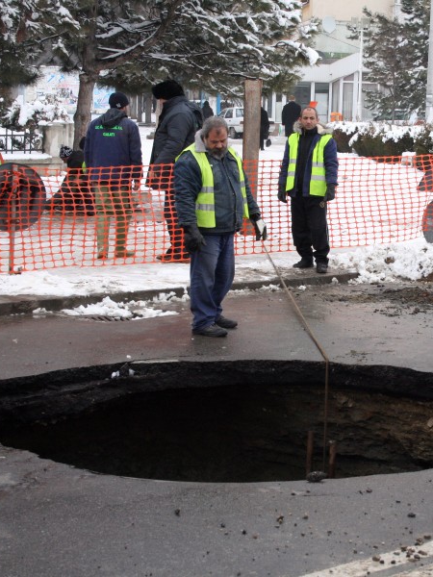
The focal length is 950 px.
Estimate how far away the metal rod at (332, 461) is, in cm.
688.3
